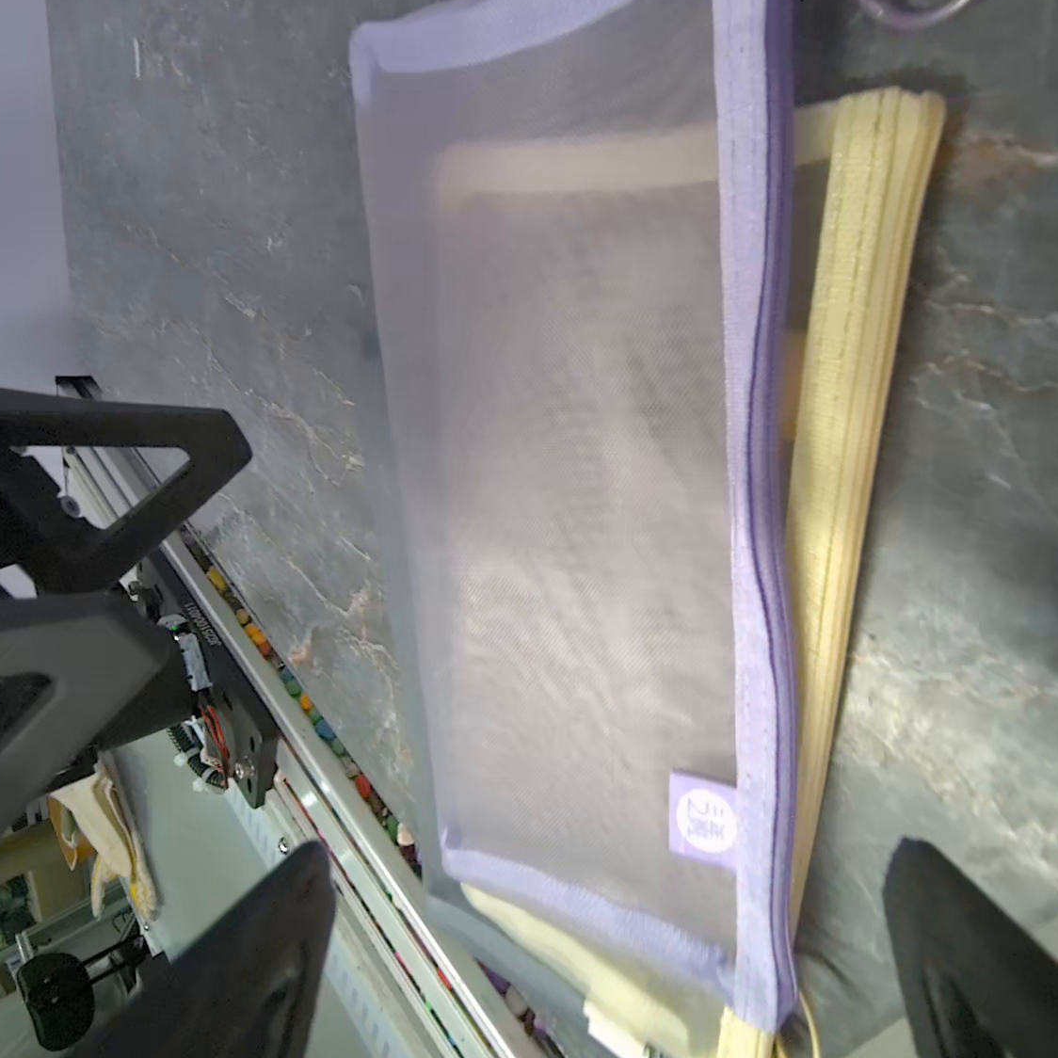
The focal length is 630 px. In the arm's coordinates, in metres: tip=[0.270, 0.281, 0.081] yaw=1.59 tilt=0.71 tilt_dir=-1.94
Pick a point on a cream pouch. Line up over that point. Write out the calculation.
Cream pouch: pixel (862, 364)
Where the gripper would land: (768, 729)
Error right in the image ≈ 0.012 m
Error up in the image ≈ 0.072 m
Image right, in the arm's axes = (cos(yaw), sin(yaw)) = (cos(1.59), sin(1.59)) = (-0.019, 1.000)
Image up, in the arm's axes = (-sin(yaw), cos(yaw)) = (-1.000, -0.019)
Move = error right · image right + error up · image up = 0.012 · (-0.019, 1.000) + 0.072 · (-1.000, -0.019) = (-0.072, 0.011) m
Goal = tip + move = (0.270, 0.281) + (-0.072, 0.011) = (0.198, 0.292) m
Length of the move = √((-0.072)² + 0.011²) = 0.073 m
Lined up before moving (within 0.02 m)? 0.073 ≥ 0.02, so no
